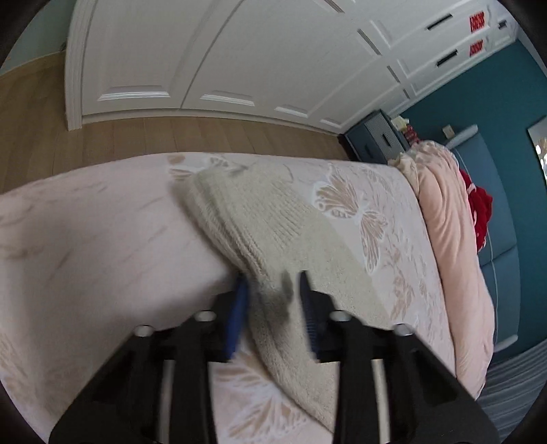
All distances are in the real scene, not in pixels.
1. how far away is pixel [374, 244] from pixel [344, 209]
0.072m
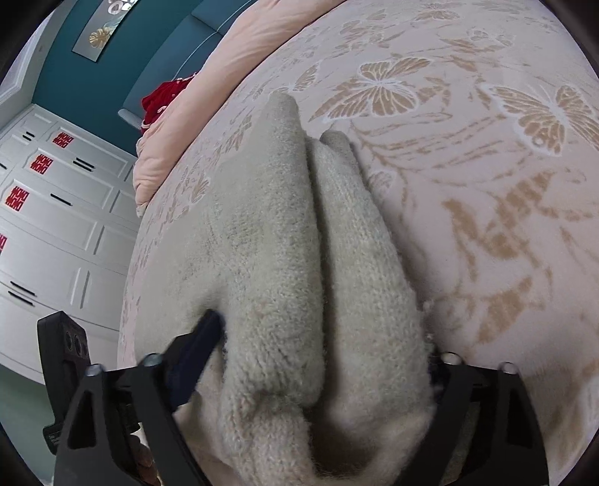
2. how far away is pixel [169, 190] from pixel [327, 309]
0.772m
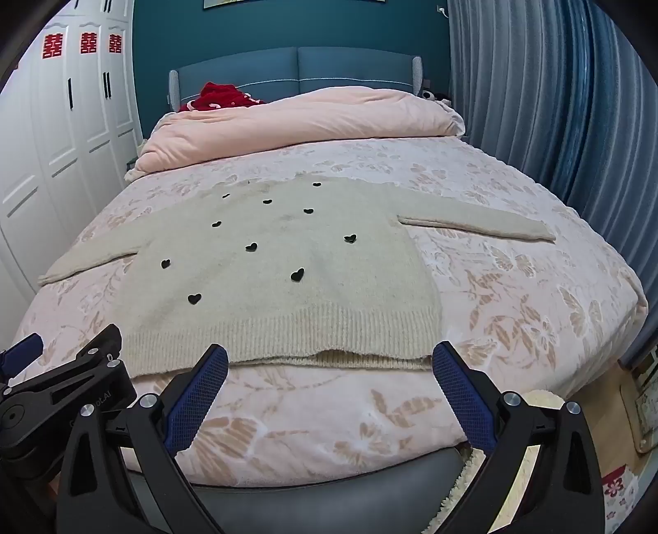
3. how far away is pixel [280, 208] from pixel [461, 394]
0.483m
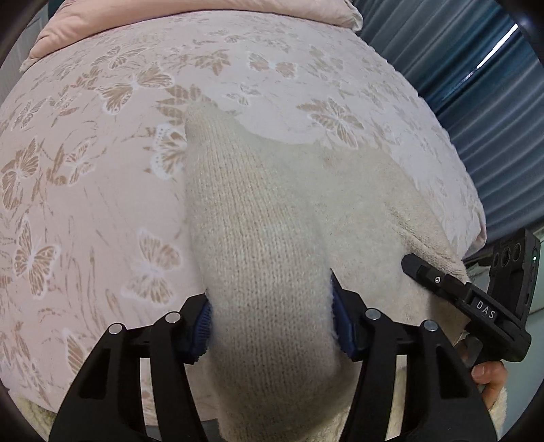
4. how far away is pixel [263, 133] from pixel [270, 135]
0.010m
